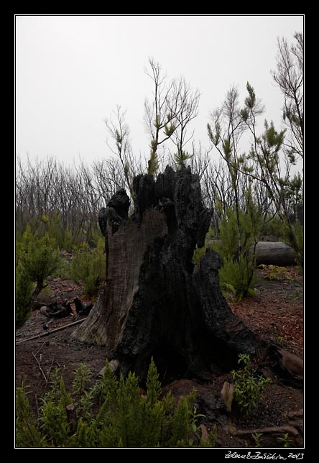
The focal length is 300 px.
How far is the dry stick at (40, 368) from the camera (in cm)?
246.1
